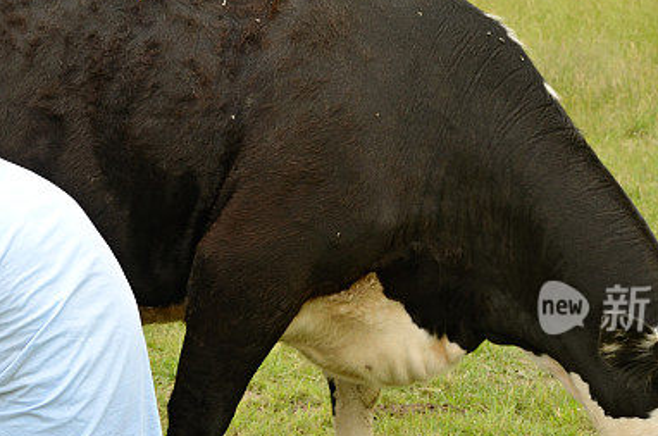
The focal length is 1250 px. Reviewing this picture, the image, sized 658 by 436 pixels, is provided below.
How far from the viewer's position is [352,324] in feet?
16.5

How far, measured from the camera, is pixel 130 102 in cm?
451

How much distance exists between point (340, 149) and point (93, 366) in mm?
1397

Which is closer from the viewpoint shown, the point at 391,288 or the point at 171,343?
the point at 391,288

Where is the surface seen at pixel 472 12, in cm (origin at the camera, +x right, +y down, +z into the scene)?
(57, -81, 511)

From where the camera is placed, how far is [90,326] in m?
3.60

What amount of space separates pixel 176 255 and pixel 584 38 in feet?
34.1

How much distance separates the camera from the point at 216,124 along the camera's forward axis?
15.0ft

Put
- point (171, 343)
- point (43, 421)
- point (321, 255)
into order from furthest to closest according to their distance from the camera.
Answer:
1. point (171, 343)
2. point (321, 255)
3. point (43, 421)

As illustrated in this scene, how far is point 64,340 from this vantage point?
356cm

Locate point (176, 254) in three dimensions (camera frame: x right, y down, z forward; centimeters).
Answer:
(-58, 14, 476)

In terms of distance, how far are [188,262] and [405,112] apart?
3.26 ft

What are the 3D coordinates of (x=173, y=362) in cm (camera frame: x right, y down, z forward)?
(-90, 84, 719)

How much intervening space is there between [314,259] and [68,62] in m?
1.13

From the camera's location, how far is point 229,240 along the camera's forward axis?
455 centimetres

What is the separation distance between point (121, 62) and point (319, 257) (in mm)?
1004

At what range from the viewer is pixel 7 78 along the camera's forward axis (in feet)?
14.5

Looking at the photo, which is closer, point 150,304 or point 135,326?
point 135,326

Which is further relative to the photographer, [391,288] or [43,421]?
[391,288]

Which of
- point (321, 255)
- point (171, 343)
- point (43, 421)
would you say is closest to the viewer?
point (43, 421)

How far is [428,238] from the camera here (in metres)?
4.88

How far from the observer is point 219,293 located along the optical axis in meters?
4.56

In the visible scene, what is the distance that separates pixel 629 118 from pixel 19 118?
881cm
